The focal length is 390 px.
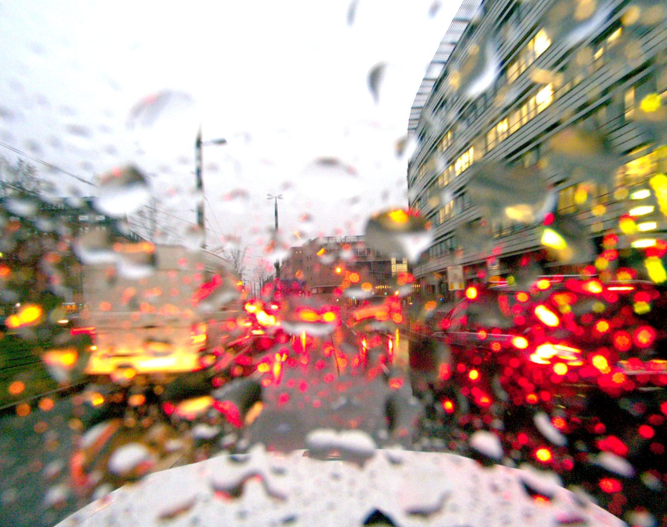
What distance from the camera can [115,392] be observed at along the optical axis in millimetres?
5774

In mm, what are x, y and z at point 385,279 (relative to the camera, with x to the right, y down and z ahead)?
(7342, 2448, 56430)

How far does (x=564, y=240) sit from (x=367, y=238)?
42.1 meters

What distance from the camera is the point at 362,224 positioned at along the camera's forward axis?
56629 mm

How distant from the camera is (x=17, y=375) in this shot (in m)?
8.54

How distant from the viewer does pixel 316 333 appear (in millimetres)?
29275

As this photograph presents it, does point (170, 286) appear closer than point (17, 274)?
Yes

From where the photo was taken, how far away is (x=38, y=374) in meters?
8.75

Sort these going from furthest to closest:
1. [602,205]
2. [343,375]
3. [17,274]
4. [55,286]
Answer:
[17,274]
[602,205]
[343,375]
[55,286]

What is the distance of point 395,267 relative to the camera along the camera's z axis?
56349mm

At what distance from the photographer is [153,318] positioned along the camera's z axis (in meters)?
5.96

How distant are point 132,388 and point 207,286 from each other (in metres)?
1.92

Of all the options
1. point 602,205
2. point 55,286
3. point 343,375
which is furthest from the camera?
point 602,205

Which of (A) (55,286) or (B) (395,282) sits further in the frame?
(B) (395,282)

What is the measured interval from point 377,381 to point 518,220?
1451 inches

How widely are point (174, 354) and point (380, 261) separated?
169 feet

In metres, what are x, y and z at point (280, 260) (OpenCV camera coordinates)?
(-4.08, -0.16, 29.54)

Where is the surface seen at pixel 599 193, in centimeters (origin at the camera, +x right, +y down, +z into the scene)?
(946, -242, 1443)

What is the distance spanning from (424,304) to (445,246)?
4.90 m

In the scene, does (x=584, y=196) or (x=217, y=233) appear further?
(x=584, y=196)

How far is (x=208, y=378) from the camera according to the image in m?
6.08

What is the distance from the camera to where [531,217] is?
22.7 meters

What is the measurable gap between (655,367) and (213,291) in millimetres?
5613
